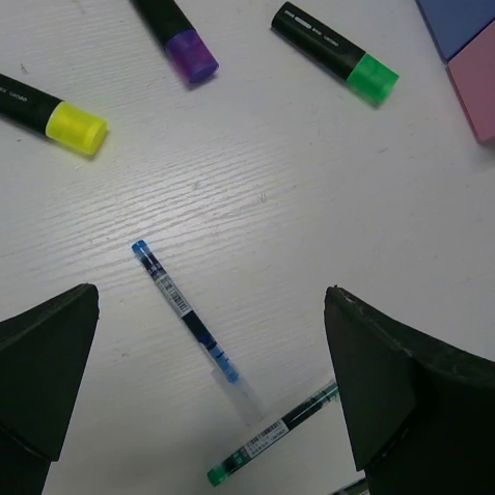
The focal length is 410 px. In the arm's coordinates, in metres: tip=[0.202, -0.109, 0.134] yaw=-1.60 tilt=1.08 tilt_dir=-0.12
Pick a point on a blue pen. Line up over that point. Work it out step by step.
Blue pen: pixel (174, 297)
Spot straight below the gripper: (186, 310)
Gap right in the picture ≈ -0.007 m
Gap up in the picture ≈ 0.008 m
Picture right, in the arm's axes = (cos(yaw), sin(yaw)) = (cos(-1.60), sin(-1.60)) = (-0.029, -1.000)
Picture up, in the arm's axes = (-sin(yaw), cos(yaw)) = (1.000, -0.029)
Move = gap right × picture right + gap up × picture up = -0.007 × (-0.029, -1.000) + 0.008 × (1.000, -0.029) = (0.008, 0.007) m
Goal = tip + move = (0.202, -0.109) + (0.008, 0.007) = (0.210, -0.102) m
Distance to move = √(0.008² + 0.007²) = 0.011 m
Lined up already (within 0.02 m)? 0.011 < 0.02, so yes
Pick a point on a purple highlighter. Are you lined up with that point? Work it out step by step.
Purple highlighter: pixel (174, 32)
Spot straight below the gripper: (186, 310)
Gap right in the picture ≈ -0.014 m
Gap up in the picture ≈ 0.193 m
Picture right, in the arm's axes = (cos(yaw), sin(yaw)) = (cos(-1.60), sin(-1.60)) = (-0.029, -1.000)
Picture up, in the arm's axes = (-sin(yaw), cos(yaw)) = (1.000, -0.029)
Move = gap right × picture right + gap up × picture up = -0.014 × (-0.029, -1.000) + 0.193 × (1.000, -0.029) = (0.193, 0.008) m
Goal = tip + move = (0.202, -0.109) + (0.193, 0.008) = (0.395, -0.101) m
Distance to move = √(0.193² + 0.008²) = 0.193 m
Lined up (within 0.02 m)? 0.193 ≥ 0.02, so no
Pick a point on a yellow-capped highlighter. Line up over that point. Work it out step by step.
Yellow-capped highlighter: pixel (40, 111)
Spot straight below the gripper: (186, 310)
Gap right in the picture ≈ -0.099 m
Gap up in the picture ≈ 0.126 m
Picture right, in the arm's axes = (cos(yaw), sin(yaw)) = (cos(-1.60), sin(-1.60)) = (-0.029, -1.000)
Picture up, in the arm's axes = (-sin(yaw), cos(yaw)) = (1.000, -0.029)
Move = gap right × picture right + gap up × picture up = -0.099 × (-0.029, -1.000) + 0.126 × (1.000, -0.029) = (0.129, 0.095) m
Goal = tip + move = (0.202, -0.109) + (0.129, 0.095) = (0.331, -0.014) m
Distance to move = √(0.129² + 0.095²) = 0.160 m
Lined up already (within 0.02 m)? 0.160 ≥ 0.02, so no
